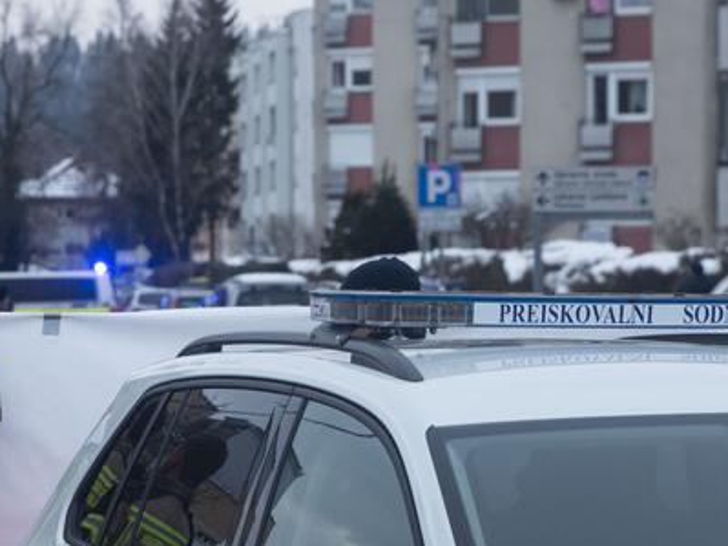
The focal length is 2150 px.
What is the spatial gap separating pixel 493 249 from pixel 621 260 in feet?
37.4

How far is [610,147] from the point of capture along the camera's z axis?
193 feet

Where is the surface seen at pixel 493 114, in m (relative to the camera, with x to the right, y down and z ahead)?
(3.76, -4.60, 62.94)

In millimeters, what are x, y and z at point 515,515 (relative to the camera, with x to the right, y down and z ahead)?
(249, 400, 3532)

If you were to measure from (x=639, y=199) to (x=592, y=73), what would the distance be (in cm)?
3640

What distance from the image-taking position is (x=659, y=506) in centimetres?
364

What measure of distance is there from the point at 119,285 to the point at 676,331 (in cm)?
5120

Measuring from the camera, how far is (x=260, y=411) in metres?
4.41

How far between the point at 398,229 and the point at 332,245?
306cm

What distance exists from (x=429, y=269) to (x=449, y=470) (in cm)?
3477

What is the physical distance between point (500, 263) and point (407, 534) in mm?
36708

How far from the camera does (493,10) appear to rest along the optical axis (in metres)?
61.2

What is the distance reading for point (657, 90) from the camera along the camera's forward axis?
2108 inches

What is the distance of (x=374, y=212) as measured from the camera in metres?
60.9

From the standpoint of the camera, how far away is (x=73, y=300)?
25.5 meters

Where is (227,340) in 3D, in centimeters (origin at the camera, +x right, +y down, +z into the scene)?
(-33, 16, 517)

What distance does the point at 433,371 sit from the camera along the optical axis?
13.1ft

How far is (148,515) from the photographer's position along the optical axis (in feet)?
15.4
